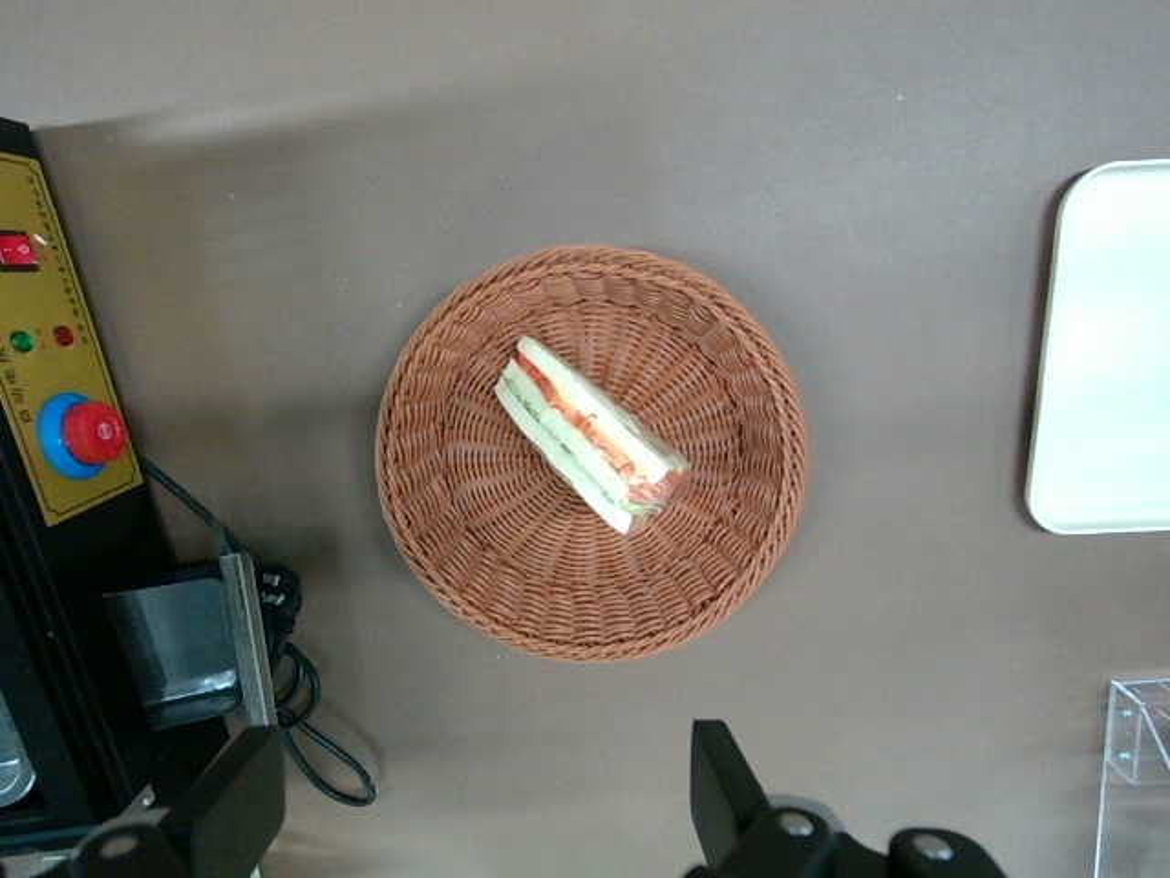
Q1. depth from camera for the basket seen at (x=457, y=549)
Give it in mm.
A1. 524 mm.

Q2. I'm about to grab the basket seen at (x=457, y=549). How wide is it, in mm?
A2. That'd be about 288 mm.

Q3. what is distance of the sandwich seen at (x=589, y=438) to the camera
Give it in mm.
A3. 426 mm, roughly.

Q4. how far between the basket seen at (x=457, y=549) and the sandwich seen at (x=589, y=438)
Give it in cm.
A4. approx 16.0 cm

